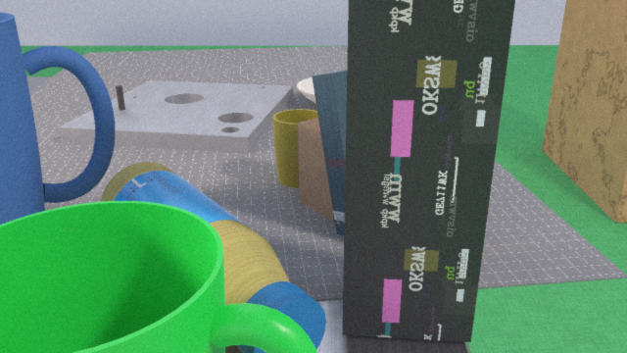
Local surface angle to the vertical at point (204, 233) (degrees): 2
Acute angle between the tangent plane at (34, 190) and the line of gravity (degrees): 5
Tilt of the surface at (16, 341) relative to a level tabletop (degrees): 86
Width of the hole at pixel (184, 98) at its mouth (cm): 3.6
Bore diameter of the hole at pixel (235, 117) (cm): 2.9
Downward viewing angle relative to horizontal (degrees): 23
